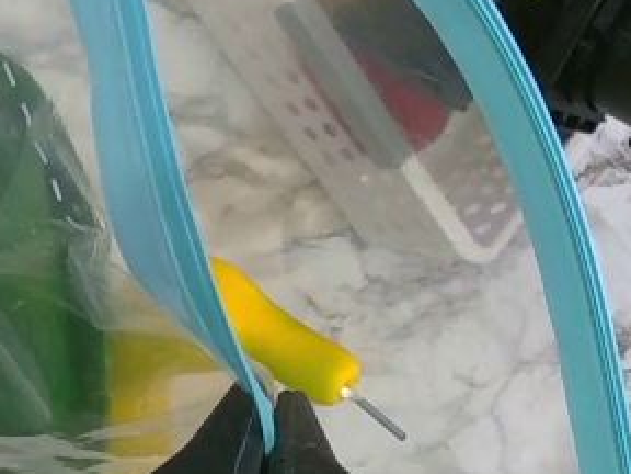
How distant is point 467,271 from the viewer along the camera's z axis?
1.621ft

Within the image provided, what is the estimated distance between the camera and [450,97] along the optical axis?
13.67 inches

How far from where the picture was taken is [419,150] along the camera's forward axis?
360mm

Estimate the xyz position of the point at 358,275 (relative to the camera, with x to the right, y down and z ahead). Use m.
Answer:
(0.022, 0.020, 0.447)

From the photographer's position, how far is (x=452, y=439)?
480 mm

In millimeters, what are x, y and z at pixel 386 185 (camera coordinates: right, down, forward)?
(31, -22, 385)

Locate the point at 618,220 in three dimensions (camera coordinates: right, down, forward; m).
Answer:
(0.204, -0.010, 0.581)

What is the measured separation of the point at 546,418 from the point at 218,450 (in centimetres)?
45.6

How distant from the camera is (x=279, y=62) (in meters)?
0.382

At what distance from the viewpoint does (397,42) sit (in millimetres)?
344

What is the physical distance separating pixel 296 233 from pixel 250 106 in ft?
0.213

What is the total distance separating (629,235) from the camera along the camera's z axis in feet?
1.930

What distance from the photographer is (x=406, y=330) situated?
0.464m

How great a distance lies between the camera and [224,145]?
404mm
